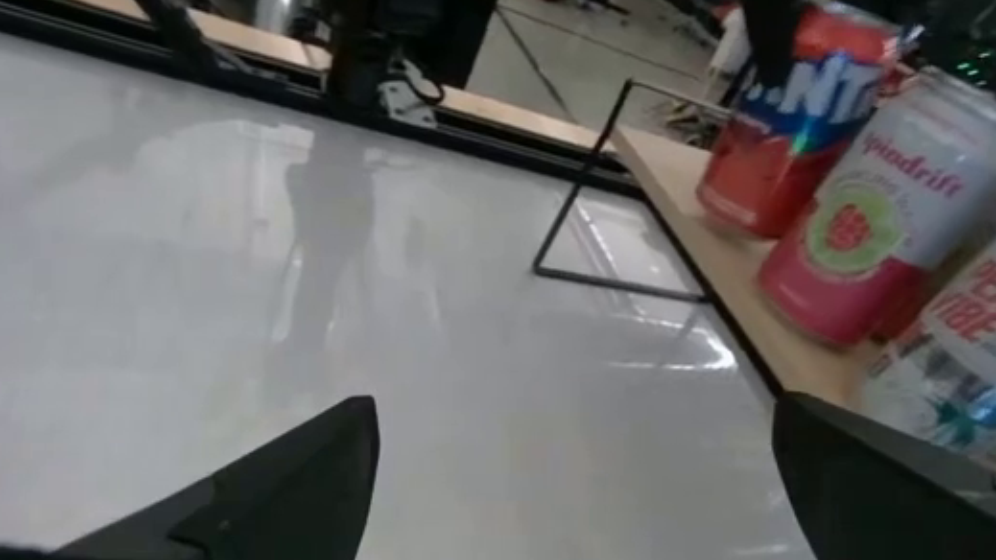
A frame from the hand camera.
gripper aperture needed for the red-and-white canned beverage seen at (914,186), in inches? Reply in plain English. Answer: My estimate is 2.4in.
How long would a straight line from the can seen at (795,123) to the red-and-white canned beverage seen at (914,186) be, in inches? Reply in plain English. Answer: Roughly 3.1in in a straight line.
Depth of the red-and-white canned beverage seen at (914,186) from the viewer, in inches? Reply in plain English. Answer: Approximately 10.5in.
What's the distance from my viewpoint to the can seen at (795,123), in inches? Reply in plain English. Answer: It's 12.8in away.
